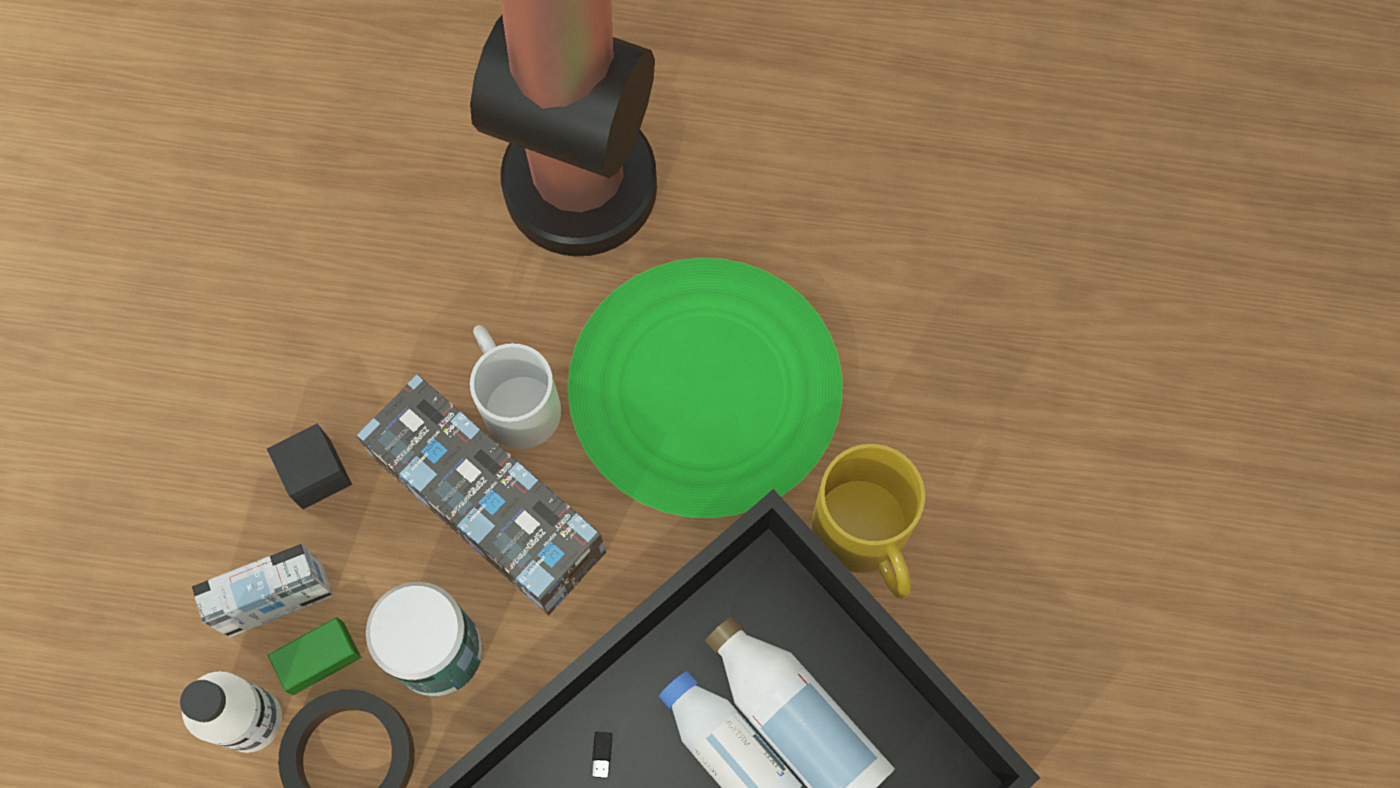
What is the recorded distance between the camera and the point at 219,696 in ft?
3.649

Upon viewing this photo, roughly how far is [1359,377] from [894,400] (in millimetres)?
406

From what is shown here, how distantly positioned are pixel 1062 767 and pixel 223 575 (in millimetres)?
686

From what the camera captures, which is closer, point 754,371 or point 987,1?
point 754,371

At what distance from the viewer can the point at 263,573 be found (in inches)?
47.07

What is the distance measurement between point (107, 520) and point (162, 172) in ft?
1.073

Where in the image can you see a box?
(483, 494)

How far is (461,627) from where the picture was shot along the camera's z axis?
114.7 cm

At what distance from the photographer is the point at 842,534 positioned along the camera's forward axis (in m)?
1.171

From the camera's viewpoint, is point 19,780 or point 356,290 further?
point 356,290

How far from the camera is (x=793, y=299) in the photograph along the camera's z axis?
132.9 cm

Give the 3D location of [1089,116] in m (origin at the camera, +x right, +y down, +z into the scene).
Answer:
(0.361, -0.257, 1.403)

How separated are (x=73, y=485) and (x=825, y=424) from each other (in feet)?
2.115

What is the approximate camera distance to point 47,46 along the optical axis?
4.694 feet

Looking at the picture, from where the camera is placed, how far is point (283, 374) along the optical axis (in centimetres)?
132.6

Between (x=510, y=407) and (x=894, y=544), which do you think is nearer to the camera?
(x=894, y=544)

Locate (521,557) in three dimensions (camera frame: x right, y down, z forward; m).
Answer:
(-0.142, 0.130, 1.203)

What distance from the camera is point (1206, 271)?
1353mm
